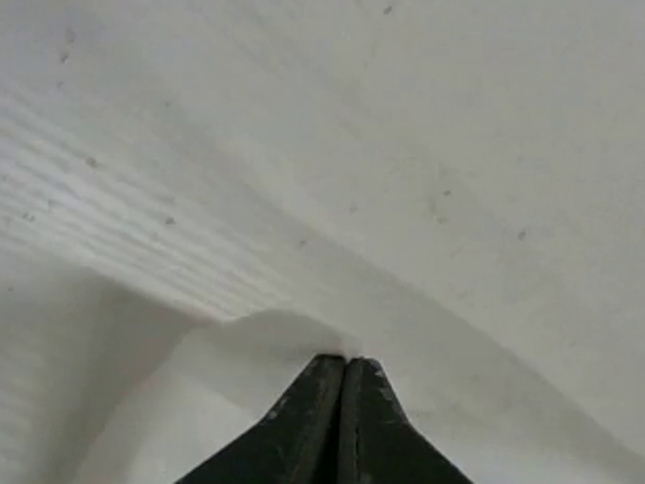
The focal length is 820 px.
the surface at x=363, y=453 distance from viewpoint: 3.7 in
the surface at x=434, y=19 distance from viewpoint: 9.8 in
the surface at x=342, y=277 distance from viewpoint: 9.3 in
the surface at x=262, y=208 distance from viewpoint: 8.6 in
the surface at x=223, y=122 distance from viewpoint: 8.3 in
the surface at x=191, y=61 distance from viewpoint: 8.0 in
